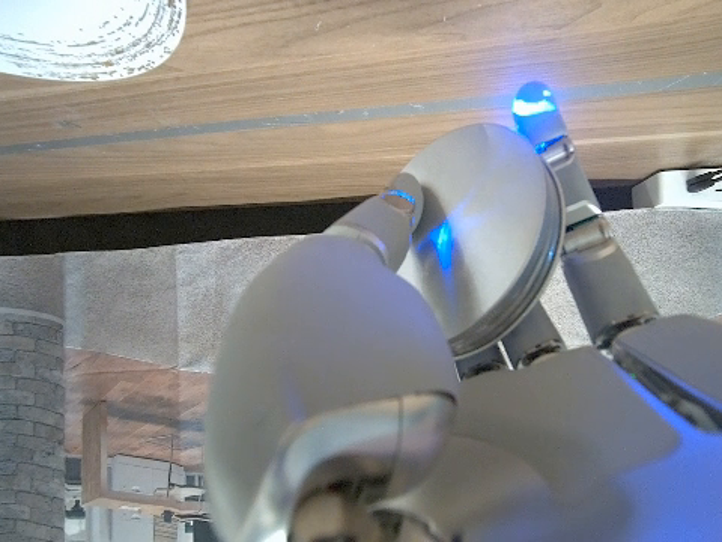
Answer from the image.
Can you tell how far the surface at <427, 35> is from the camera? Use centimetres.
roughly 23.0 cm
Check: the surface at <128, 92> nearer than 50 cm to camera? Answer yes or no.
yes
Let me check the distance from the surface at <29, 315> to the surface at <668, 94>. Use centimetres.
roughly 97.7 cm
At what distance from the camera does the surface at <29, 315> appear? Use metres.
roughly 0.672 m
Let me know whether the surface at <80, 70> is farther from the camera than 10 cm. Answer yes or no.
yes
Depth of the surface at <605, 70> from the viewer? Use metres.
roughly 0.251 m
